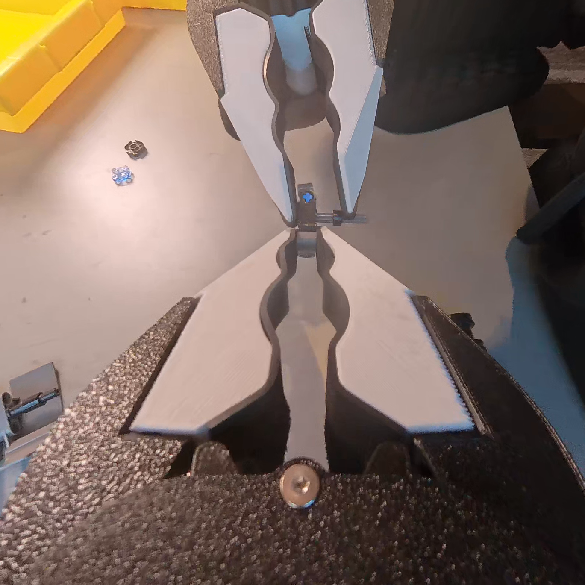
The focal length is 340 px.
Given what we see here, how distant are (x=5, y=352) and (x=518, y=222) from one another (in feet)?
1.135

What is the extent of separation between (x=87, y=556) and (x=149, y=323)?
18.7 cm

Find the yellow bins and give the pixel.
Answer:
[10, 42]

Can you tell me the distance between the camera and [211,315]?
0.302ft

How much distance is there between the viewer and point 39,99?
0.310 meters

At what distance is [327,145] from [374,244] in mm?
104

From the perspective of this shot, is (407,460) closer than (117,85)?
Yes

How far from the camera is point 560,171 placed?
22.1 centimetres

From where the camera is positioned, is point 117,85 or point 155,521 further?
point 117,85

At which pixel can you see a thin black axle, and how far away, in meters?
(345, 219), 0.148 meters

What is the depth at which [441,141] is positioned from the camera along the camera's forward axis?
0.884 feet

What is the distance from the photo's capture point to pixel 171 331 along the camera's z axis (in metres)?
0.088

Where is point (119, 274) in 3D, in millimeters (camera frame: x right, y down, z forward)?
(-117, -15, 241)

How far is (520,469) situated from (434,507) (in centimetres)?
2.0

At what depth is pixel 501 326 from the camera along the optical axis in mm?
203

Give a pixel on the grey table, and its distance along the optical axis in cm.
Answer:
(121, 279), 23.9 cm

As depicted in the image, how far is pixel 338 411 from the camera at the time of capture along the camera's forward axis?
7.7cm

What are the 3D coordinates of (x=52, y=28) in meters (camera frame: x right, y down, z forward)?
(-0.204, -0.228, 0.288)

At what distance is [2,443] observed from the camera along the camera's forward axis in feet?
0.655
